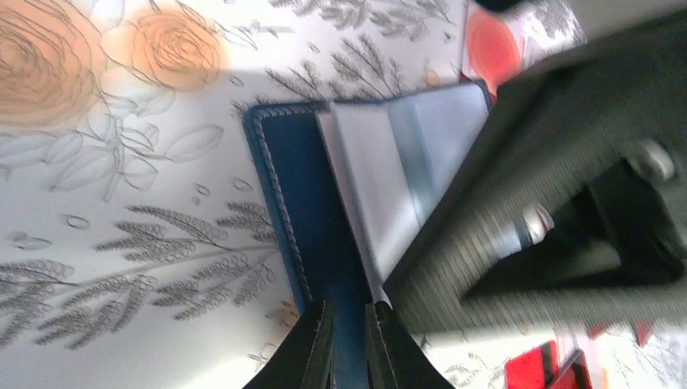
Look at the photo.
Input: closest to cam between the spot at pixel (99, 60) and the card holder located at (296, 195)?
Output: Should be the spot at pixel (99, 60).
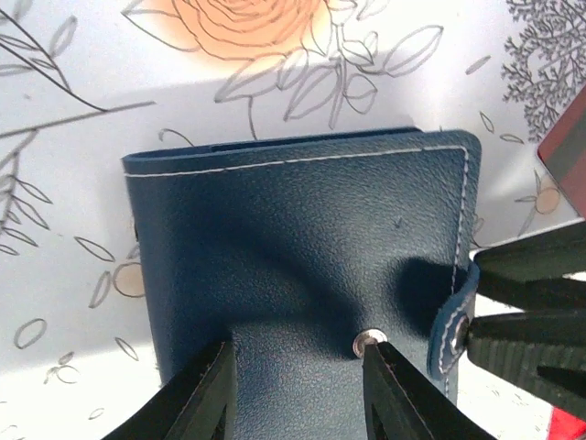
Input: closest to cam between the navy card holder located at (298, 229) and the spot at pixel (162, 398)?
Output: Should be the spot at pixel (162, 398).
